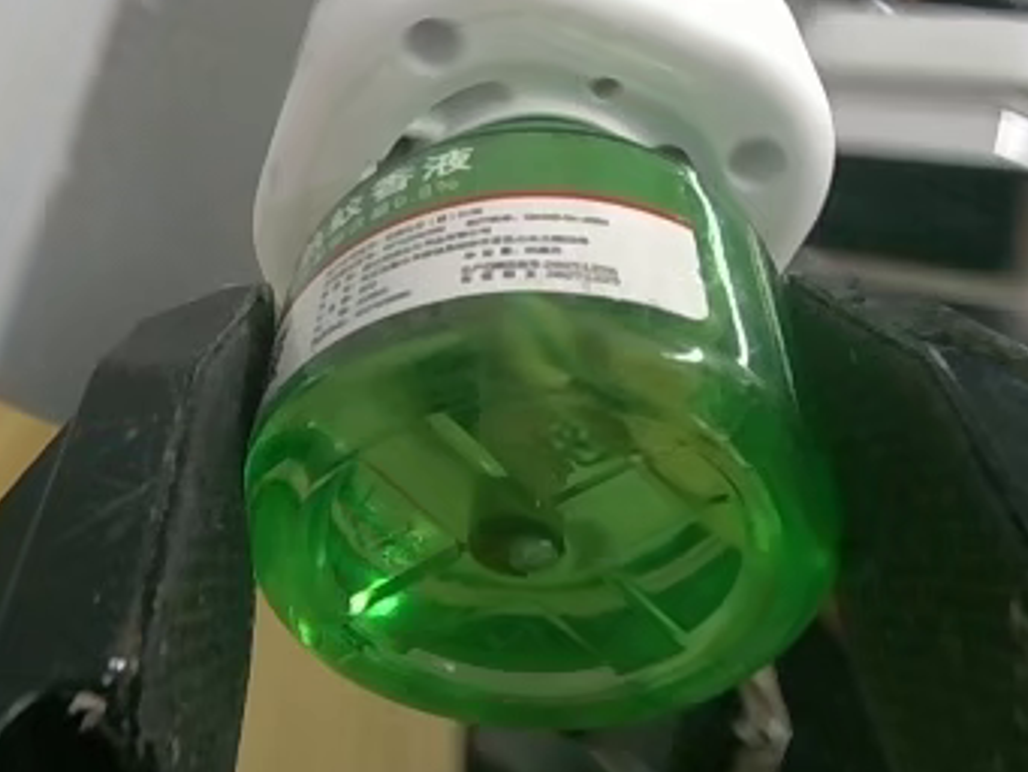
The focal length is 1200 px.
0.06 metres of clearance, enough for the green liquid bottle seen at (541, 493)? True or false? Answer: True
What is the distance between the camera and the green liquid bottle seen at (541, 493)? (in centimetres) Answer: 8.3 centimetres
